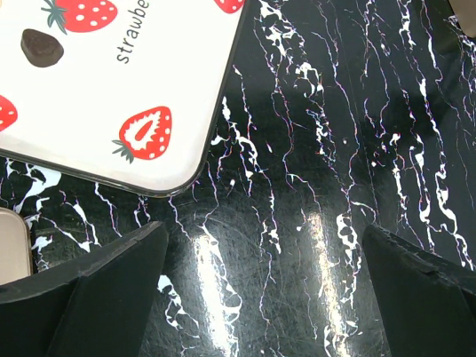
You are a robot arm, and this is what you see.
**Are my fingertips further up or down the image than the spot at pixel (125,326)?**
In the image, the fingertips appear further up.

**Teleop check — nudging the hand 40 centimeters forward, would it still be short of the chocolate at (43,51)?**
No.

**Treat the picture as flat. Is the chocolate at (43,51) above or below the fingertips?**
In the picture, the chocolate at (43,51) is above the fingertips.

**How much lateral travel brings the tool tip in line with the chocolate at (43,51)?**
Roughly 206 millimeters left.

